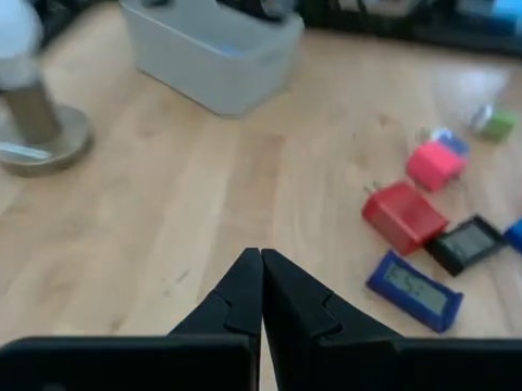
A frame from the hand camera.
required lateral move for the tub @ x=212, y=49:
left
the tub @ x=212, y=49 vertical offset from gripper line, end-effector frame:
up 77 mm
gripper approach distance the bulb stand @ x=38, y=136:
246 mm
approach-axis distance from the gripper tips to the tub @ x=212, y=49:
297 mm
lateral gap from the fingertips to the bulb stand @ x=38, y=136:
left 194 mm
